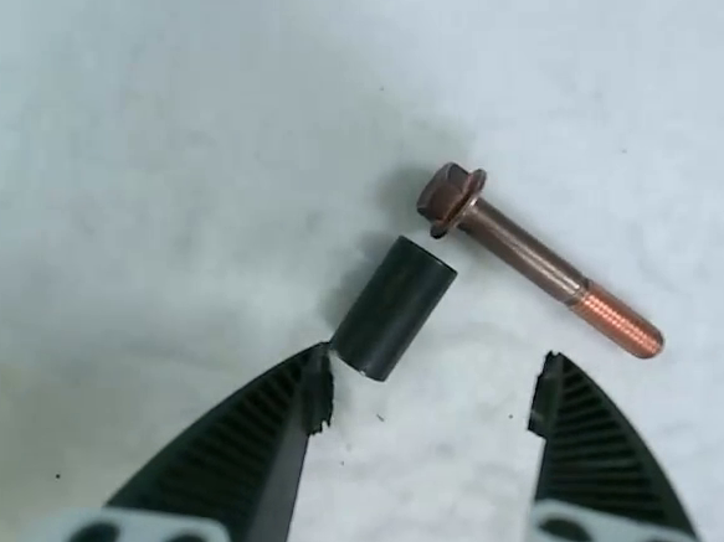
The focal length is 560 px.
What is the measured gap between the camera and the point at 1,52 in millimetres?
139

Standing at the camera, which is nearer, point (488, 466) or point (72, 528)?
point (72, 528)

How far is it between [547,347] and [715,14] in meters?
0.09

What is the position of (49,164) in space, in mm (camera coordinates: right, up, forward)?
(-78, 27, 141)

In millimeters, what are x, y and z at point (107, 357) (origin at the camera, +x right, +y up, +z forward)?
(-65, -22, 146)

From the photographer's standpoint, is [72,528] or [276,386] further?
[276,386]

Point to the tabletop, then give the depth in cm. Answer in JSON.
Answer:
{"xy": [147, 119], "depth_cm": 13.9}

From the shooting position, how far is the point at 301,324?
0.14 meters

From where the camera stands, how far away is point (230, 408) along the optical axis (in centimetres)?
10.6

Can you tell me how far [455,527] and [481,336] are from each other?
2.05 inches

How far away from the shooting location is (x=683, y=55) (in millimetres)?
135

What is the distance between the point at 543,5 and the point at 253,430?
117mm

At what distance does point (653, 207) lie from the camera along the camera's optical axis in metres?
0.14

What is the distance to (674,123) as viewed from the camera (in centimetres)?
13.7

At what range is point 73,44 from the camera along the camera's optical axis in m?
0.14

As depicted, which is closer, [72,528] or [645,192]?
[72,528]

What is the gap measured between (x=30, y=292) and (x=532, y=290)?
127mm

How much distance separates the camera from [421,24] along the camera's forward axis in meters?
0.14
